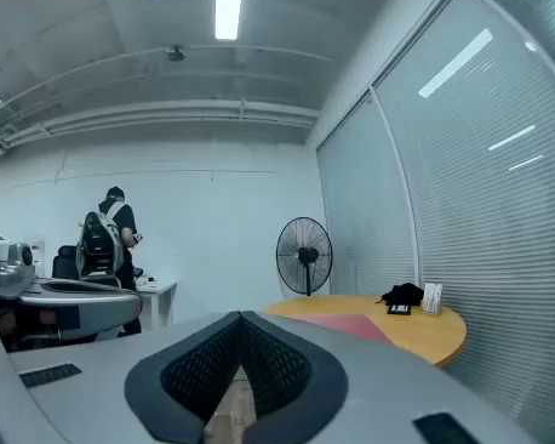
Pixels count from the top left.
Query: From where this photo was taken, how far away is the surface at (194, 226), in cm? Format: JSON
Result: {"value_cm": 188.0}
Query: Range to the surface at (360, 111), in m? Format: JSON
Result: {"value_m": 1.454}
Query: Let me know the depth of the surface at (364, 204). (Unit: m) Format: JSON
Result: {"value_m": 1.499}
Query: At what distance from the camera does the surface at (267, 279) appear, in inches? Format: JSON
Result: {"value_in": 79.5}
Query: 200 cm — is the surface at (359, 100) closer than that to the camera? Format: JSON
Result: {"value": true}
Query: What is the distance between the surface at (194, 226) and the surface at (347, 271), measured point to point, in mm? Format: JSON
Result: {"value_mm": 1633}
